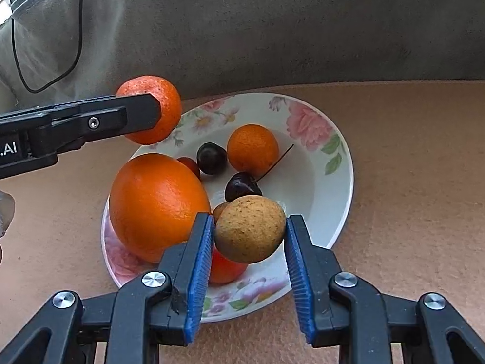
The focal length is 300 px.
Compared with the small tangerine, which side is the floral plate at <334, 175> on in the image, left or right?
Right.
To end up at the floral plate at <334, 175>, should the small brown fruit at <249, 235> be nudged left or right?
Right.
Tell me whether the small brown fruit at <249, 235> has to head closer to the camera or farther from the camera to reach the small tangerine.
Farther.
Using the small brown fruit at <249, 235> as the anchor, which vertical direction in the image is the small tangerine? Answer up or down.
Up.
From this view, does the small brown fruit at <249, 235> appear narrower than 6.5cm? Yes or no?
Yes.
